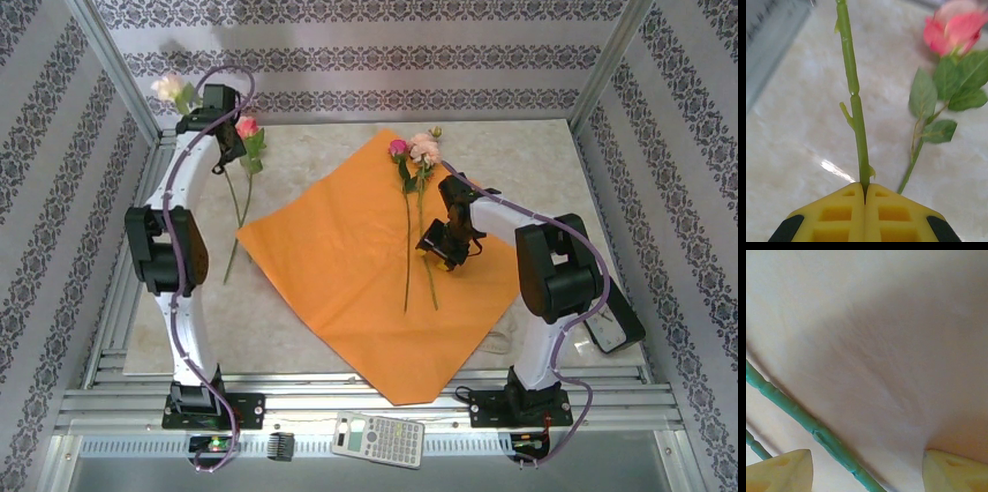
Is the paper at pixel [919, 302] within a radius of 13 centimetres around the gripper fingertips? Yes or no? Answer: yes
